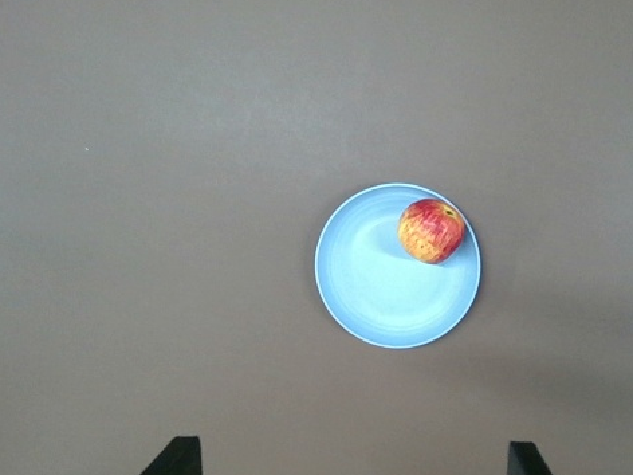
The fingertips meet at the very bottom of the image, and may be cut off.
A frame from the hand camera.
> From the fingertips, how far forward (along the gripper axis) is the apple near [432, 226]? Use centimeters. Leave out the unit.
40.8
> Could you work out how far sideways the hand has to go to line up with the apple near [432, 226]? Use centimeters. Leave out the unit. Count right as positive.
5.8
